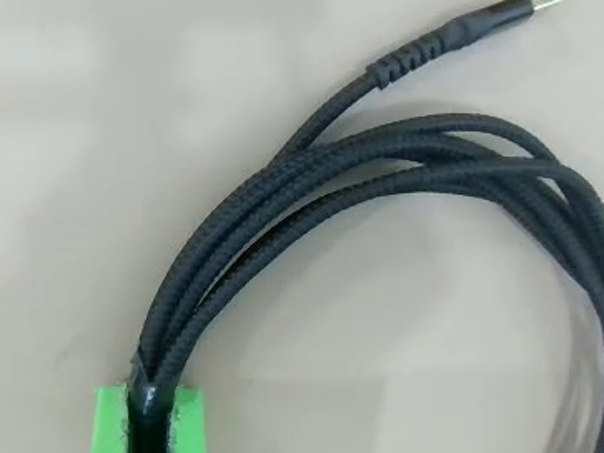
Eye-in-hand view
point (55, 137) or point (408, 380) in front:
point (55, 137)
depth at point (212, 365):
15.0 cm
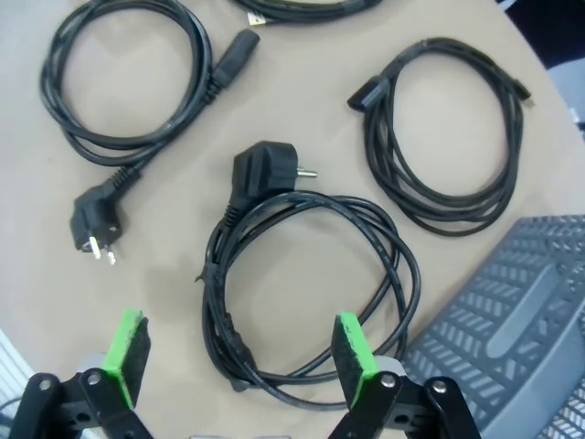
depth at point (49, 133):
21.1 cm
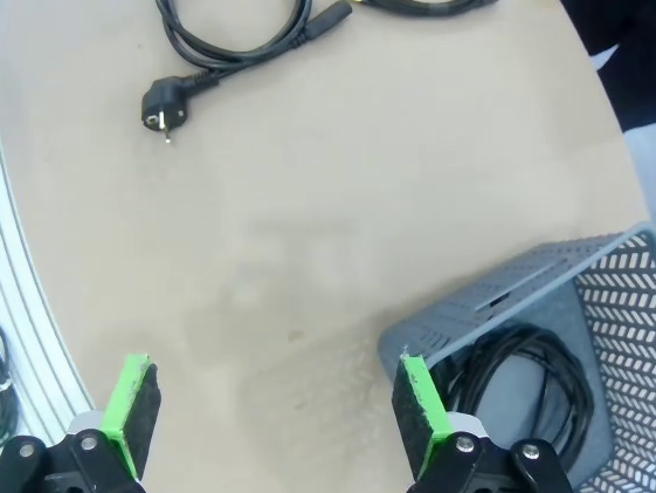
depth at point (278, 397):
33.3 cm
